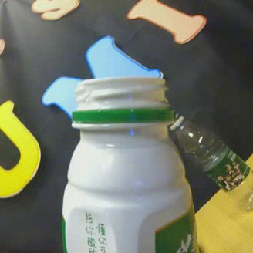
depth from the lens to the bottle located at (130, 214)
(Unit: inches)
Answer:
3.0 inches
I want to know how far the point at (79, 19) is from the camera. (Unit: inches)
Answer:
36.3 inches
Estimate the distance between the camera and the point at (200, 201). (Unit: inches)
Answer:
28.4 inches
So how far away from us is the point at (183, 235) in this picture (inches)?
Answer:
3.3 inches
